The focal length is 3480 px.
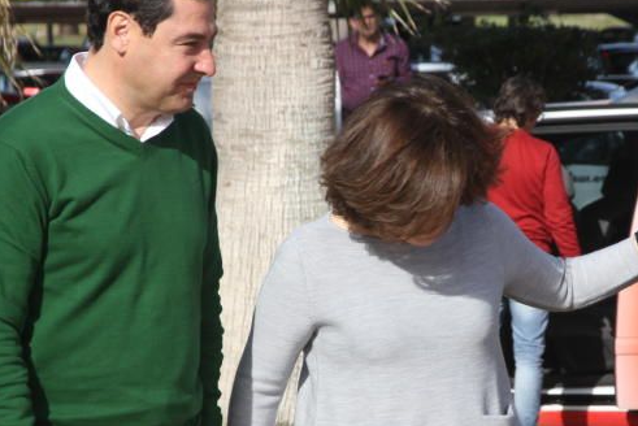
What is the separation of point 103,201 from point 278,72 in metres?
10.8

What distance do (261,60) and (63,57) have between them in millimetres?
40528

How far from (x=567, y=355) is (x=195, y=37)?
1119 centimetres

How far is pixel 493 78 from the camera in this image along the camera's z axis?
39967mm

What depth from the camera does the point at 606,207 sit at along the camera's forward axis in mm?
18968

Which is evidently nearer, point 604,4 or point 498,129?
point 498,129

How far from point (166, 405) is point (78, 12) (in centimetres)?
2921

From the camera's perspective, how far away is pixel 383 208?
6.90 metres

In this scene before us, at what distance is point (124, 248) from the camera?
6.95m

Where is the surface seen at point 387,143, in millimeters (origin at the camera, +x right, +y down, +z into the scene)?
(136, -137, 6878)

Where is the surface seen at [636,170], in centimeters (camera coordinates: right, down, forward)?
(170, -23, 1864)

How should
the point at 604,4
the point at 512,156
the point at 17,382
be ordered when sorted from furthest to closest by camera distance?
the point at 604,4 > the point at 512,156 > the point at 17,382

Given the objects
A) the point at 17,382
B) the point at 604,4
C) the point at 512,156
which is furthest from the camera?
the point at 604,4

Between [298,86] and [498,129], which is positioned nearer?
[498,129]

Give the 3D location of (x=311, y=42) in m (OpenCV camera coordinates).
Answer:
(-0.04, -0.87, 17.84)

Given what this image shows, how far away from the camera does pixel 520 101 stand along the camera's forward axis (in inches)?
697

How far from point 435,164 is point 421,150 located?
0.04 metres

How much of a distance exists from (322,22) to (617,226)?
2.13 m

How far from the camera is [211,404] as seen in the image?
7682 mm

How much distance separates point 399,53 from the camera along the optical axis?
27929mm

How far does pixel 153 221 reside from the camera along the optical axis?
7044mm

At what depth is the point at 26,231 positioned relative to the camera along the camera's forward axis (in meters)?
6.78

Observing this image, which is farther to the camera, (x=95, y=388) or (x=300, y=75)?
(x=300, y=75)
